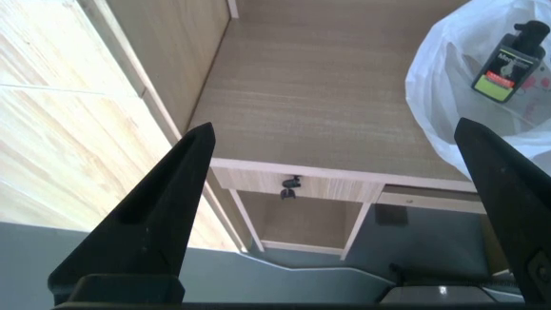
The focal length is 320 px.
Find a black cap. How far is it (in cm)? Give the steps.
Location: (534, 29)
Edge pixels: (529, 54), (532, 20)
Size in pixels = √((532 − 529)² + (54 − 20)²) = 34 px
Actual size ≈ 4.5 cm
Distance from the camera = focal length × actual size / size in pixels = 320 × 4.5 / 34 = 42.4 cm
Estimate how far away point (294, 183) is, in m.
0.483
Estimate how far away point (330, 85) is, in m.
0.527
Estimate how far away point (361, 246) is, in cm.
105.6
